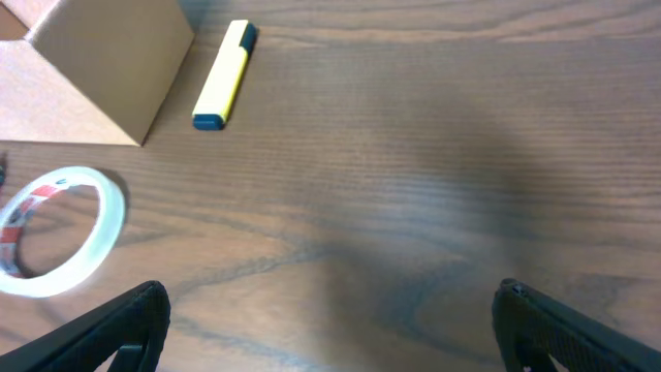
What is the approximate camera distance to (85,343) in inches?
2.58

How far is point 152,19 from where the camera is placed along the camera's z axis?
250 mm

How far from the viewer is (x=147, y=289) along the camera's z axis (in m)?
0.086

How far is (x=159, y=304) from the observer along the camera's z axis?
9.2 cm

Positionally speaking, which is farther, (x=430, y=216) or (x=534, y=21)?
(x=534, y=21)

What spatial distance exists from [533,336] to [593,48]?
26.3cm

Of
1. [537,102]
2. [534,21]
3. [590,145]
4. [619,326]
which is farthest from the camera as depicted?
[534,21]

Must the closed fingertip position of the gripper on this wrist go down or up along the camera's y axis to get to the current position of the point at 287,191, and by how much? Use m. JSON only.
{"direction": "up", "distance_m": 0.030}

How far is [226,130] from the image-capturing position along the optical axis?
0.262 meters

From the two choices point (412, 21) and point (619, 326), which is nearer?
point (619, 326)

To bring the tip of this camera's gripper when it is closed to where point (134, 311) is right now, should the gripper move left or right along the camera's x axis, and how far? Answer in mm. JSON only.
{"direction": "left", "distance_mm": 46}

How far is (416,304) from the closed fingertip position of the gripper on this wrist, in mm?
104

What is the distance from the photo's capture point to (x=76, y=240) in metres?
0.234

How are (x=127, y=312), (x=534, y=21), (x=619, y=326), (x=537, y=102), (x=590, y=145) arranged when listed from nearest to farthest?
(x=127, y=312) → (x=619, y=326) → (x=590, y=145) → (x=537, y=102) → (x=534, y=21)

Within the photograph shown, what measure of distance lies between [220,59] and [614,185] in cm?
29.5

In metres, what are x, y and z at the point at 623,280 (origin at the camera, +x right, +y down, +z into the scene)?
(0.153, 0.050, 0.172)

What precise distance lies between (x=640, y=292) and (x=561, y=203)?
5.6 cm

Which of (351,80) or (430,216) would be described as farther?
(351,80)

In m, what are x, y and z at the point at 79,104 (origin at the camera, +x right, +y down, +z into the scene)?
(-0.163, -0.052, 0.218)

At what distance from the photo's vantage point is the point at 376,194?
8.51 inches

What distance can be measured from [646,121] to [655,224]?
0.072 m

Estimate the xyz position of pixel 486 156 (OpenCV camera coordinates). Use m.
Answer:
(0.104, -0.018, 0.217)

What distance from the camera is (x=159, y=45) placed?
10.34 inches

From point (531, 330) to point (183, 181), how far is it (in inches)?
9.04

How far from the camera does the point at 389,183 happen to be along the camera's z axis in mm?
219

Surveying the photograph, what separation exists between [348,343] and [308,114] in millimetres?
161

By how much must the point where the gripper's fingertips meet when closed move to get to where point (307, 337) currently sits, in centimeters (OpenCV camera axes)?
(-1.1, 4.9, 8.8)
